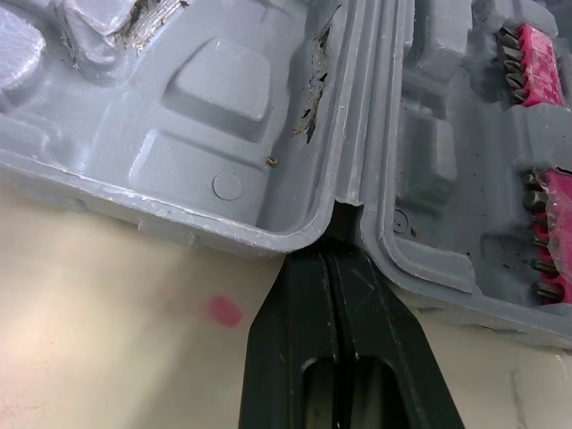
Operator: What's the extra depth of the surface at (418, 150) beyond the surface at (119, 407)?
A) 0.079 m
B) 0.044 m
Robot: B
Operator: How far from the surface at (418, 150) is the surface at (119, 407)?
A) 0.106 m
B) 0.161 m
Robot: A
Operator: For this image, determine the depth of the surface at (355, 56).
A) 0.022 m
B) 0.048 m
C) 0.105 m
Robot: C
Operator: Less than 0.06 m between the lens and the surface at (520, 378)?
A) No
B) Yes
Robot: A
